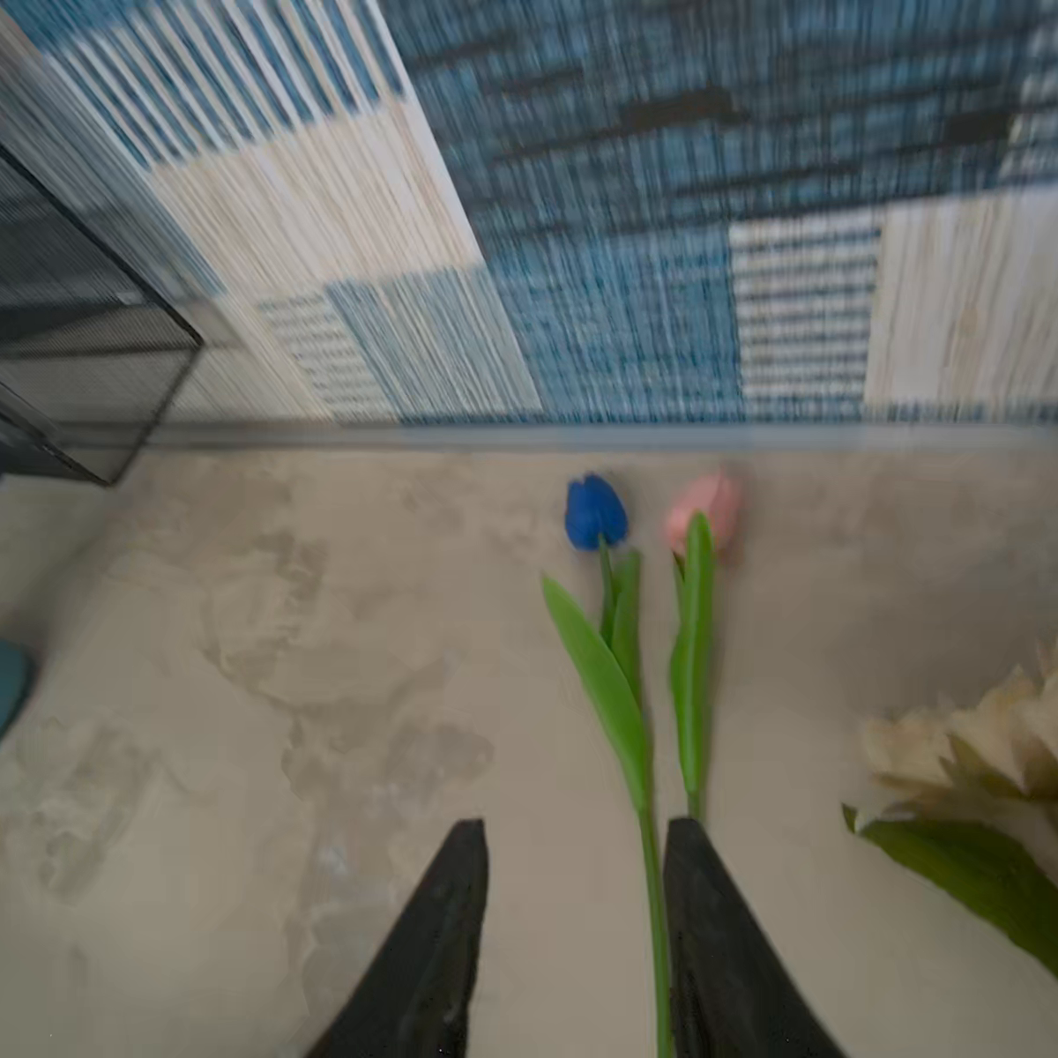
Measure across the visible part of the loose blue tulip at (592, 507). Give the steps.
Actual size ≈ 3.8 cm
Endpoints: (584, 474), (602, 545)
Apparent size = √((602 - 584)² + (545 - 474)²) = 73 px
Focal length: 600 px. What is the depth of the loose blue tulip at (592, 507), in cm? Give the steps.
Distance = focal length × actual size / apparent size = 600 × 3.8 / 73 = 31.2 cm
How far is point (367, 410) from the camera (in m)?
0.490
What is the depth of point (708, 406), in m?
0.388
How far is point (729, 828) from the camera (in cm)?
24.6
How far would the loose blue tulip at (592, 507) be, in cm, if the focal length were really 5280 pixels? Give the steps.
Distance = focal length × actual size / apparent size = 5280 × 3.8 / 73 = 274.8 cm
